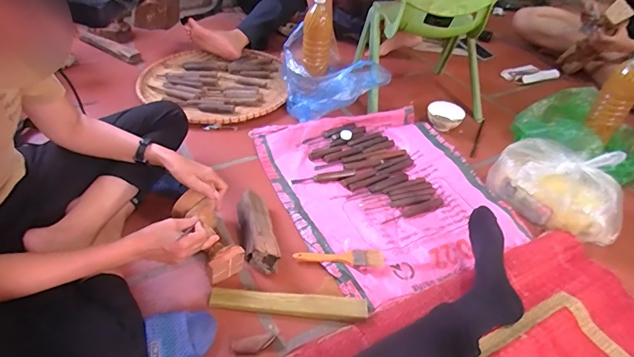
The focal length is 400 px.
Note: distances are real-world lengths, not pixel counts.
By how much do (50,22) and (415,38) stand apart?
115.9 cm

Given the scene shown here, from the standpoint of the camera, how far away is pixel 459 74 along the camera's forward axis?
1480 mm

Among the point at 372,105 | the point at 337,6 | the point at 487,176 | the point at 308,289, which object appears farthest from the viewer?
the point at 337,6

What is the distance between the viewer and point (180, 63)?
140.9cm

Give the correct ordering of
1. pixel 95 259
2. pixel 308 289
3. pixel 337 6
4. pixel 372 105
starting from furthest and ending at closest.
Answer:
1. pixel 337 6
2. pixel 372 105
3. pixel 308 289
4. pixel 95 259

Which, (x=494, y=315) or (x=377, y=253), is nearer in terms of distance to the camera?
(x=494, y=315)

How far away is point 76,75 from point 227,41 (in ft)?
1.603

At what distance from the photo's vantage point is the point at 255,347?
26.45 inches

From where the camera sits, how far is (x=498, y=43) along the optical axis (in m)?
1.671

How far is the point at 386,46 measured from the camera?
1.495 meters

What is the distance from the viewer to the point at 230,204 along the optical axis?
901 millimetres

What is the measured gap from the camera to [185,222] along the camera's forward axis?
714 millimetres

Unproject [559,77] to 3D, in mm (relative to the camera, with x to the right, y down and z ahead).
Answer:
(903, -377, 1501)

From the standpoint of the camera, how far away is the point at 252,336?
0.681 metres

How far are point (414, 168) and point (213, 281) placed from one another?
1.919 ft

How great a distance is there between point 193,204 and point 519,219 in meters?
0.714

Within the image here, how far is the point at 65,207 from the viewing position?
759 mm

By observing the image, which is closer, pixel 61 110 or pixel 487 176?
pixel 61 110

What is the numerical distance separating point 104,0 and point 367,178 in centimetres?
70.7

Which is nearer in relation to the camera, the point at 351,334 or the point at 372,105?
the point at 351,334

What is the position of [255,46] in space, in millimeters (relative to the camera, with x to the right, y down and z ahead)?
(-235, -508, 1553)

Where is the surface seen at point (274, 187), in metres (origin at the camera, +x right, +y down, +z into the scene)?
(-0.103, 0.021, 0.974)

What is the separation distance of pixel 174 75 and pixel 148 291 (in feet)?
2.675
